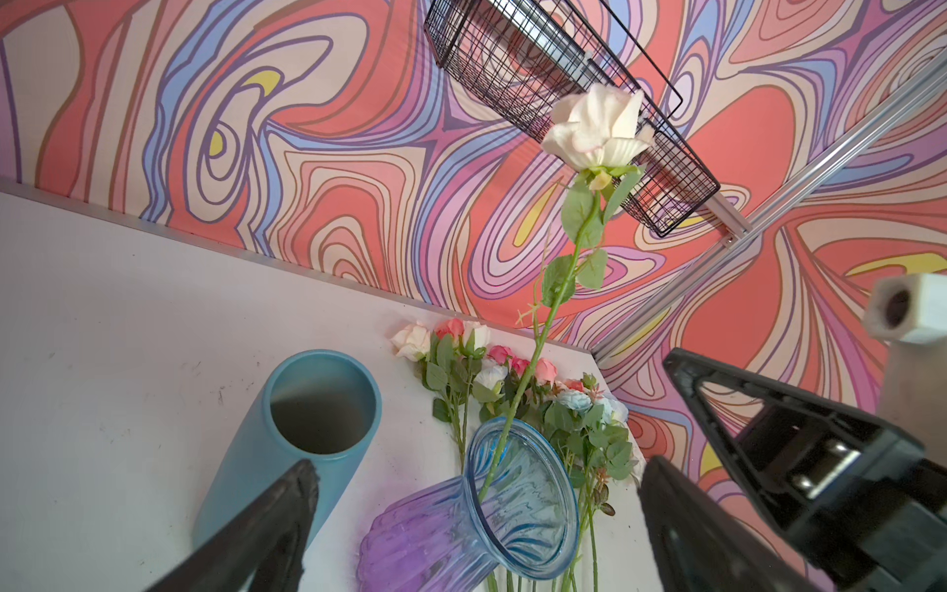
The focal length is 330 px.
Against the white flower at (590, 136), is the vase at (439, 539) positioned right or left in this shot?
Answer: left
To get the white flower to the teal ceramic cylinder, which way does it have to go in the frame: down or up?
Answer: down
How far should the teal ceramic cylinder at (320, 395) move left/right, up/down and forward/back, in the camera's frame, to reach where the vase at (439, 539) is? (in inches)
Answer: right by 3.3; down by 4.4; forward by 0.7
